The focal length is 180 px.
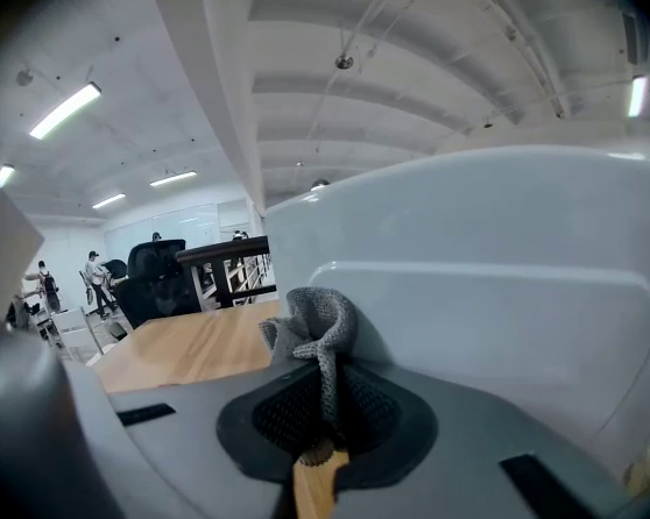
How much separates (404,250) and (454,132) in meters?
5.822

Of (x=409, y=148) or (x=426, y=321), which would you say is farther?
(x=409, y=148)

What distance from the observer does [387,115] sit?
3.234 metres

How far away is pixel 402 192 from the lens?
65 mm

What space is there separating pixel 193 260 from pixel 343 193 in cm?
86.7

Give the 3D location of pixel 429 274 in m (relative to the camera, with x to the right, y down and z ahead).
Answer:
(0.040, 0.005, 0.061)

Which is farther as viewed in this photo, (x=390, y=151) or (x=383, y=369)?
(x=390, y=151)

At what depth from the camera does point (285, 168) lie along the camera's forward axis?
16.624 feet

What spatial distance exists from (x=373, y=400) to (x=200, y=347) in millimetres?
506

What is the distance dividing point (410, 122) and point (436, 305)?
5109mm

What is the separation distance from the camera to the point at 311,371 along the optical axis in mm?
81

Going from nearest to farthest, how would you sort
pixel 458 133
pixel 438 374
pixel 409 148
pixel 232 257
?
pixel 438 374, pixel 232 257, pixel 458 133, pixel 409 148

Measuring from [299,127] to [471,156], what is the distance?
462.1cm

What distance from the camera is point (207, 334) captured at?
1.490 feet

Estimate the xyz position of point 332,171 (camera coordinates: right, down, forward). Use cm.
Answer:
(22.6, -291.9, 554.3)

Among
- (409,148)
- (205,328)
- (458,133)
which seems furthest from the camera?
(409,148)

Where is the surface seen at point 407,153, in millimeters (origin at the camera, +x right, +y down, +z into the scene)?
(2488, -3347, 4713)

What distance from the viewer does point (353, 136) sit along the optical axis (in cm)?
400.8

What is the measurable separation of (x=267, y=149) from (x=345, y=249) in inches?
203.50

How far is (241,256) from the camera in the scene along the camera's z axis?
77.0cm

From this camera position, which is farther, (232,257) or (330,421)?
(232,257)

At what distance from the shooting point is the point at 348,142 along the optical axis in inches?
166.43

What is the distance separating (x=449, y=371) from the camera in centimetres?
5.8
